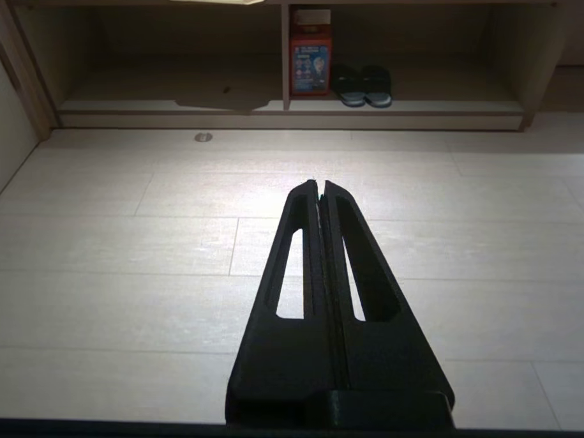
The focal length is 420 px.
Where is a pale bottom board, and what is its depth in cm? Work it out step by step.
Position in the image: (75, 120)
Opposite edges: (62, 121), (520, 123)
Span in pixels = √((520 - 62)² + (123 - 121)²) = 458 px
Physical span ≈ 156.6 cm
Depth = focal length · physical span / span in pixels = 420 · 156.6 / 458 = 143.6 cm
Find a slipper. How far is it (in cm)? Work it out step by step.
Position in the image: (345, 82)
Opposite edges: (331, 85), (363, 85)
Span in pixels = 363 - 331 = 32 px
Physical span ≈ 11.0 cm
Depth = focal length · physical span / span in pixels = 420 · 11.0 / 32 = 144.4 cm
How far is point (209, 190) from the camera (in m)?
1.191
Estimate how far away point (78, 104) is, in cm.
144.0
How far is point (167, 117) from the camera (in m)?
1.409
